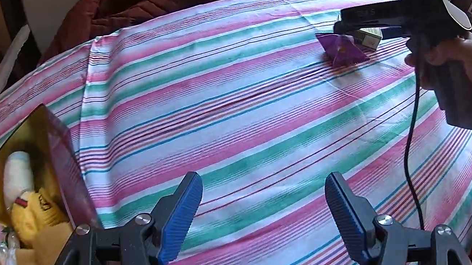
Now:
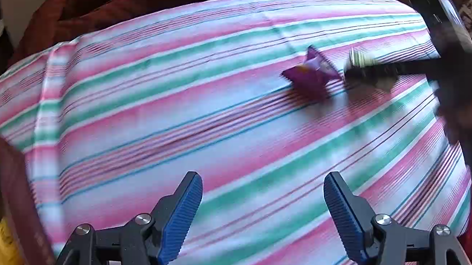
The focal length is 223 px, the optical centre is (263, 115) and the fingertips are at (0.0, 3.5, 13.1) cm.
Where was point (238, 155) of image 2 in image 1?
[282, 115]
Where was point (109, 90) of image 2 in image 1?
[158, 69]
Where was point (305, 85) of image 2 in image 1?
[336, 59]
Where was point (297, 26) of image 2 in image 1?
[321, 15]
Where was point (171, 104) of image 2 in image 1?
[220, 76]
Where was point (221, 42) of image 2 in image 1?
[257, 28]
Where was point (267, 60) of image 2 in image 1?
[299, 42]
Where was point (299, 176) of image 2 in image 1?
[334, 132]
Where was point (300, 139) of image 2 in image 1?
[335, 102]
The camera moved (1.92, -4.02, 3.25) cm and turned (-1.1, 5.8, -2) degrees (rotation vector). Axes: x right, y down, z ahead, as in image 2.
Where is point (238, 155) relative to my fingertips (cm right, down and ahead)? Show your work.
In image 1: (282, 115)
Lens distortion: small
Without the rotation = (282, 115) rotated by (1.1, -5.8, 2) degrees = (259, 111)
Shift in y = 111 - 155 = -44 px
Pixels from centre = 111 - 115 = -4 px
Depth = (focal length * move down - pixels from centre * move ahead) / shift = (223 * (-4.02) - (-4) * 3.25) / (-44) = (-896.46 - (-13)) / (-44) = -883.46 / (-44) = 20.1 cm
Right of the camera = (x - centre x) * depth / focal length = (238 - 263) * 20.1 / 223 = -2.3 cm
Down from the camera = (y - centre y) * depth / focal length = (155 - 115) * 20.1 / 223 = 3.6 cm
Offset = (right, down, depth) - fingertips = (-2.3, 3.6, 20.1) - (0.0, 3.5, 13.1) = (-2.3, 0.1, 7.0) cm
Between the fingers? no
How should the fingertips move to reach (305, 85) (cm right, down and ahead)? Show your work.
In image 1: (336, 59)
Lens distortion: too large to triangulate
Depth ~ 24.6 cm
Right of the camera ~ 4.8 cm
Down from the camera ~ -3.3 cm
Offset = (right, down, depth) - fingertips = (4.8, -3.3, 24.6) - (0.0, 3.5, 13.1) = (4.8, -6.8, 11.5) cm
Between the fingers? no
